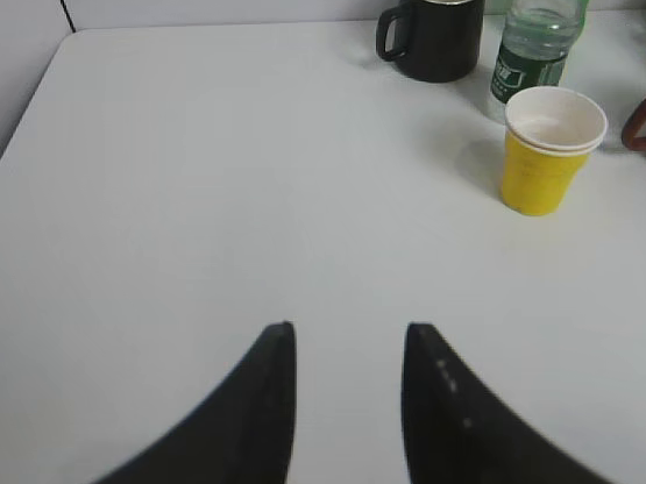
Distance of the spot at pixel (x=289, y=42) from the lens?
~63.0 centimetres
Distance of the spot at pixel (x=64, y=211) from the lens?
~47.3 centimetres
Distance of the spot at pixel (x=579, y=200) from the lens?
~46.8 centimetres
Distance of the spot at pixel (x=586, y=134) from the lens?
~42.9 centimetres
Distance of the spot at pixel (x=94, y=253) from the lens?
~44.4 centimetres
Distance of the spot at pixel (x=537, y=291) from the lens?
~41.0 centimetres
